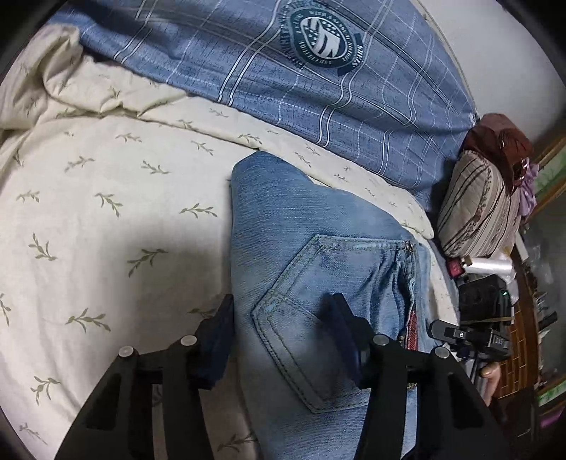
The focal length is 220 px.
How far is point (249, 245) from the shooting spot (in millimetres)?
126

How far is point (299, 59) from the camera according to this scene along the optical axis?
22.3 centimetres

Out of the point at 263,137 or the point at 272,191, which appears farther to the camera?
the point at 263,137

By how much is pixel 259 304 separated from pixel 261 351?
2.4cm

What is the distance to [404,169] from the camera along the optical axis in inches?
16.63

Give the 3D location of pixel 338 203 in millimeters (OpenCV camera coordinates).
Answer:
(38, -27, 143)

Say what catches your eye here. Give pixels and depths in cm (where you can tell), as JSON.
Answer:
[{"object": "round crest", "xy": [322, 38]}, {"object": "light-blue jeans", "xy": [301, 241], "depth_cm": 12.6}, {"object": "cream leaf-print sheet", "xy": [106, 212], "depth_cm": 10.6}, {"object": "striped pillow", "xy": [478, 205]}]

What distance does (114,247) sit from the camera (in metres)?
0.101

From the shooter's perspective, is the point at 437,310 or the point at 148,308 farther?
the point at 437,310

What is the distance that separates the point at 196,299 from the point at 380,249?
0.401 feet

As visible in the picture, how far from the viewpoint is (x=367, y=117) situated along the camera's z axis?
1.023ft

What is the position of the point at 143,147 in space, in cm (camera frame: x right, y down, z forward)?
(-11.8, -8.2, 14.5)

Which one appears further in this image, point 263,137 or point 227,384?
point 263,137

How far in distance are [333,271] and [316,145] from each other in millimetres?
244

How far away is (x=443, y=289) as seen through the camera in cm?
38.9

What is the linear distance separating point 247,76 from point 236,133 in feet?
0.324

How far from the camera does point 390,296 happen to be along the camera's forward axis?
0.429ft

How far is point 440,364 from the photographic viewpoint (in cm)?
5.4
